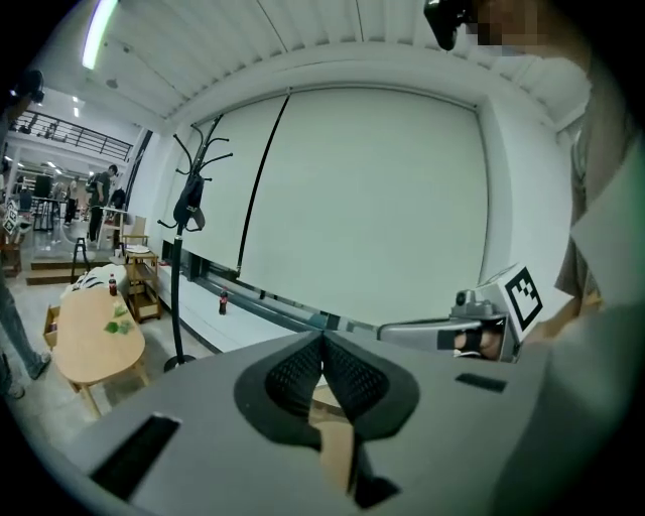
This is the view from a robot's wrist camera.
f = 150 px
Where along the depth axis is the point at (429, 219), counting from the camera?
About 81.3 centimeters
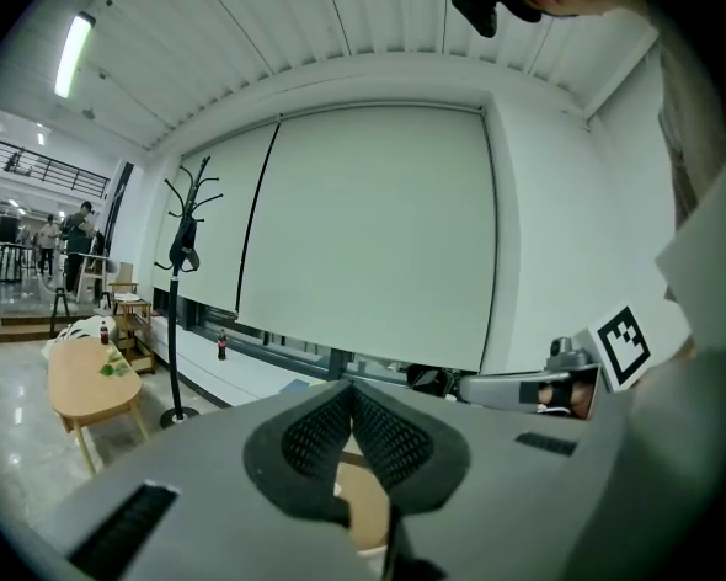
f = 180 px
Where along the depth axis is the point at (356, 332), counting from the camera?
About 111.1 centimeters
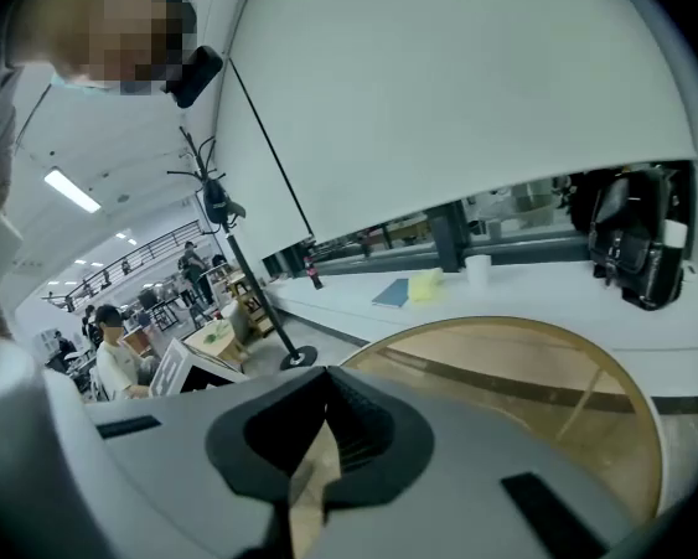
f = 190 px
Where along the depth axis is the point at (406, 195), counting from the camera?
About 68.1 centimeters
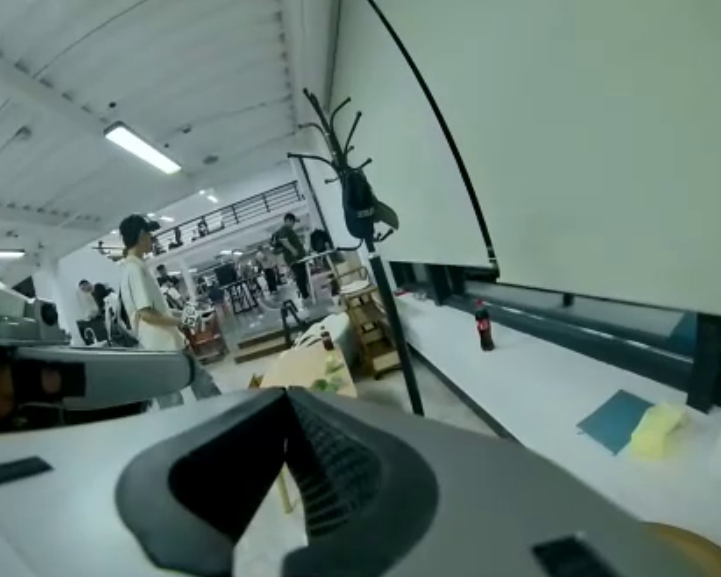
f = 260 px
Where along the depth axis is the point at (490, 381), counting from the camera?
About 116.0 centimeters
